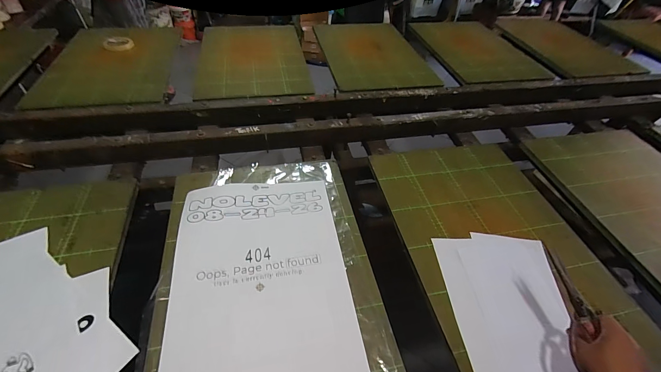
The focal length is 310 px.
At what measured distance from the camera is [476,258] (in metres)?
0.621

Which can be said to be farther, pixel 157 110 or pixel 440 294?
pixel 157 110

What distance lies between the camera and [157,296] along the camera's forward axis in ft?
1.771

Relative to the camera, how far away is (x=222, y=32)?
4.315 feet

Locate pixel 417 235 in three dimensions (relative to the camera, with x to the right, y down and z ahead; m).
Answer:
(0.189, 0.107, 0.666)

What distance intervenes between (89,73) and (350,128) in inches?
35.03

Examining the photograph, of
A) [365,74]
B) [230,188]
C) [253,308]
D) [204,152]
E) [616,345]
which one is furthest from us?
[365,74]

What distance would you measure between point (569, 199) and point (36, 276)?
117.2 cm

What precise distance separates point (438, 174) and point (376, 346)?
459 millimetres

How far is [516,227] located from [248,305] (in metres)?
0.603

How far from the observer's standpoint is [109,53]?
1096mm

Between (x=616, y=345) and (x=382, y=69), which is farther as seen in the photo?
(x=382, y=69)

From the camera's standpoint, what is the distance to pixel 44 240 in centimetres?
60.5

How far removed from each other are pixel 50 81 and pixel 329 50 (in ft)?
3.093

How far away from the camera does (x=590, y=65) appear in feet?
4.486

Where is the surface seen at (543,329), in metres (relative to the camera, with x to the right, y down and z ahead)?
(0.378, 0.255, 0.543)

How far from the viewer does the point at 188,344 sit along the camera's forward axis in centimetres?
49.9

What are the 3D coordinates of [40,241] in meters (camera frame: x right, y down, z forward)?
(-0.568, 0.109, 0.599)

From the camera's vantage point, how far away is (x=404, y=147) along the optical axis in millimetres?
1995

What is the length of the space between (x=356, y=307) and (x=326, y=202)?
0.246 metres

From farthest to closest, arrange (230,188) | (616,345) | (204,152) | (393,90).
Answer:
1. (393,90)
2. (204,152)
3. (230,188)
4. (616,345)

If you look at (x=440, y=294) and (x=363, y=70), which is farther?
(x=363, y=70)

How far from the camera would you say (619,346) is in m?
0.408
